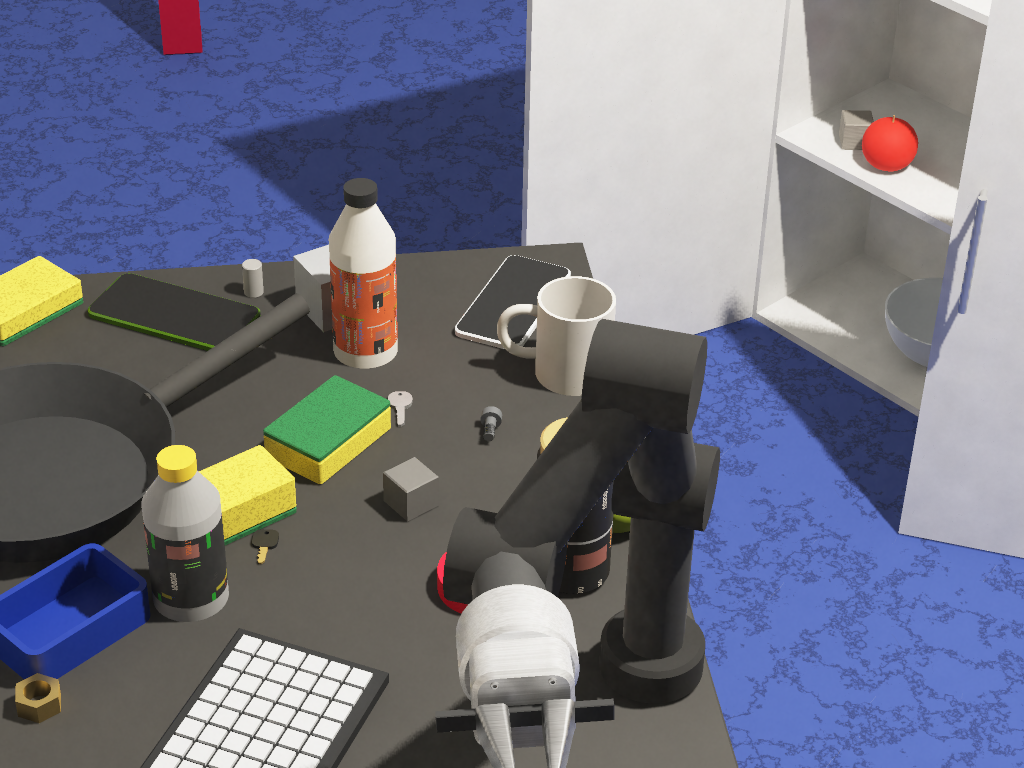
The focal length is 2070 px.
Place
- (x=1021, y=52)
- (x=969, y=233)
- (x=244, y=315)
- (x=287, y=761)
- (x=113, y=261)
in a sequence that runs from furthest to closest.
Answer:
(x=113, y=261)
(x=969, y=233)
(x=1021, y=52)
(x=244, y=315)
(x=287, y=761)

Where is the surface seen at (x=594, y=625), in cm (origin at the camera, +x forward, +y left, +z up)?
(166.6, -6.6, -19.4)

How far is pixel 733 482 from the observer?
9.206ft

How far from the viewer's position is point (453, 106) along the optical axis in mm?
3591

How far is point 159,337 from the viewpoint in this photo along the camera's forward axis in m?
1.961

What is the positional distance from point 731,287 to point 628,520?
1.368 m

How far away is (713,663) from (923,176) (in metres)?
0.760

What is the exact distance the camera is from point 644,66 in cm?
273.3

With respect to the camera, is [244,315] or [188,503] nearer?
[188,503]

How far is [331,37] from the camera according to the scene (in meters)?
3.780

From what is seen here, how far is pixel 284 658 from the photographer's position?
1.607 meters

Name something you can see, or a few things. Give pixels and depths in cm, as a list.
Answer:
- cube (411, 489): 174.3 cm
- bottle (184, 539): 160.7 cm

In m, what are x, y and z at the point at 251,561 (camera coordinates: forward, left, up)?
(1.719, 0.216, -0.147)

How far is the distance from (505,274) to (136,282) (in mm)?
361

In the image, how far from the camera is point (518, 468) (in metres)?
1.819

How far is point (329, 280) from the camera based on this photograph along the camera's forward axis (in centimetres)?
194.6

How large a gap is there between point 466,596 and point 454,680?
0.295 m

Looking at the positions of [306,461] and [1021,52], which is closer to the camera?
[306,461]
